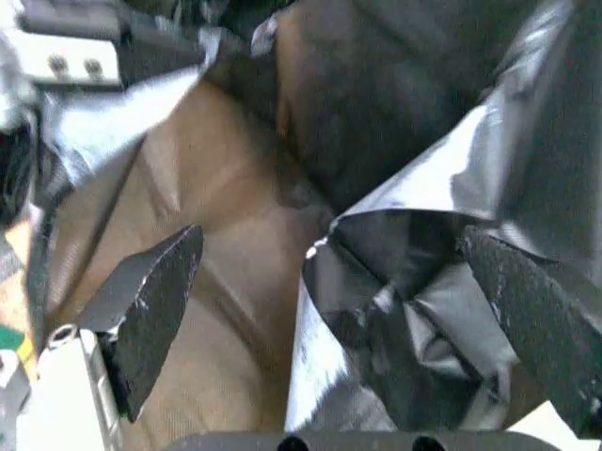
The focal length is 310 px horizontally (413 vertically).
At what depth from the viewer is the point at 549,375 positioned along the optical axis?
0.069 meters

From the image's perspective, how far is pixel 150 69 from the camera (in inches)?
5.81

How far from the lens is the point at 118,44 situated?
134 mm

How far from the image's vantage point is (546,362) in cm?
6.9

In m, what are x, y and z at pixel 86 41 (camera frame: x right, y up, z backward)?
(-0.090, 0.059, -0.129)

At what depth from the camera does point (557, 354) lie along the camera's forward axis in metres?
0.066

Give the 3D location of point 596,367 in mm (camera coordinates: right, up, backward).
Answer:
(59, -21, -59)

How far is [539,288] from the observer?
0.237ft

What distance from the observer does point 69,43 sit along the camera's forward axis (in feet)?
0.418

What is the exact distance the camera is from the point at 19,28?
12.4 centimetres

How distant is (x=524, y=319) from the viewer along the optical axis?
77 mm
